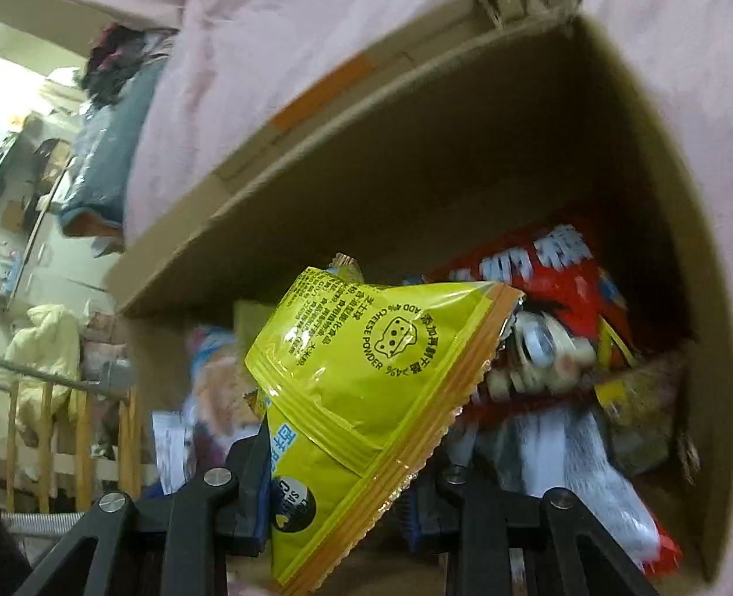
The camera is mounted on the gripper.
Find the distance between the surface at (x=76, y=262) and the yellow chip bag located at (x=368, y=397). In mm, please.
approx. 2693 mm
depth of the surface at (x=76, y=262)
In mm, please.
approx. 1875 mm
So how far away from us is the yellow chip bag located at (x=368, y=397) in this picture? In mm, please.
approx. 78 mm
